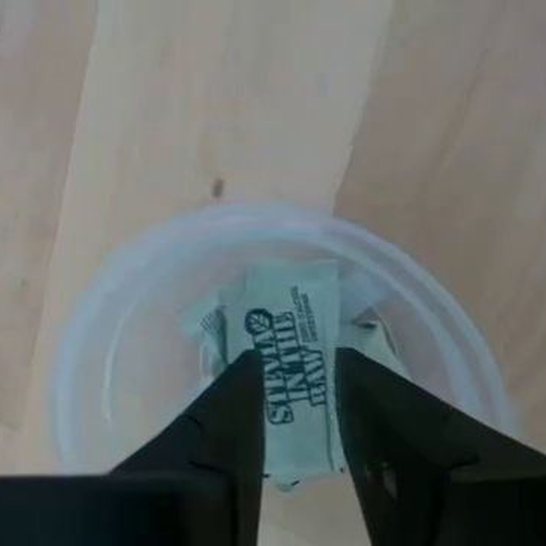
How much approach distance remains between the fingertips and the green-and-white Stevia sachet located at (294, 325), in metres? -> That'd be 0.027 m.
